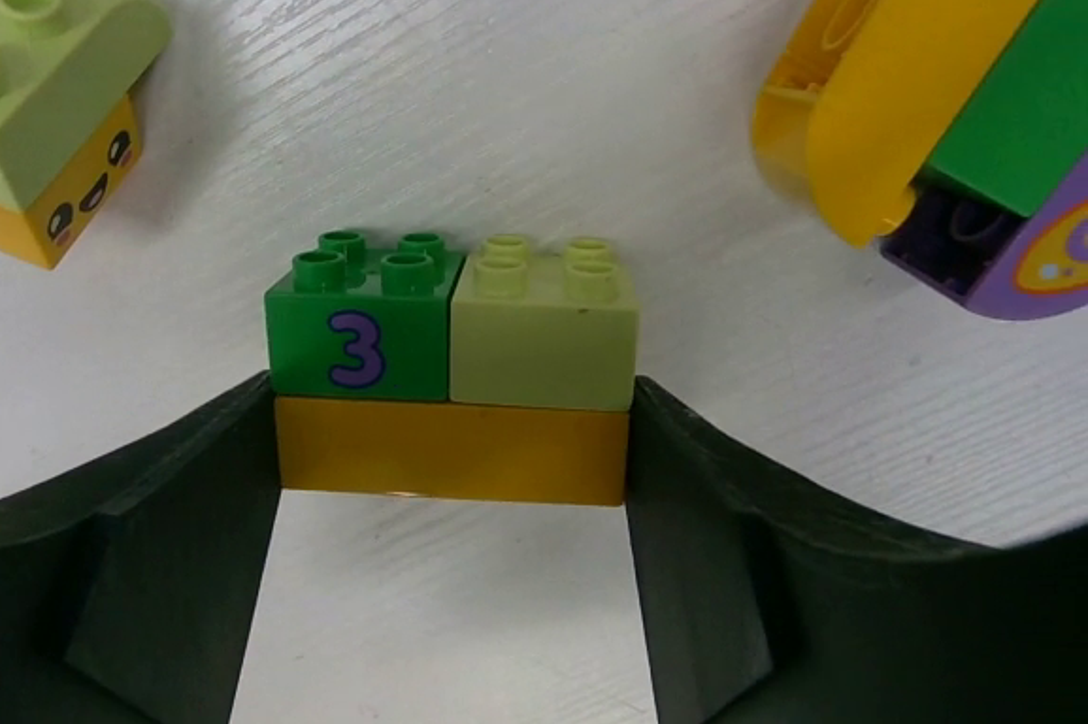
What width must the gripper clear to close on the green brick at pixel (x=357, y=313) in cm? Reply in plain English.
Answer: About 3.2 cm across.
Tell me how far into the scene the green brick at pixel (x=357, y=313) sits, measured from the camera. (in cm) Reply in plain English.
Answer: That's 12.7 cm.
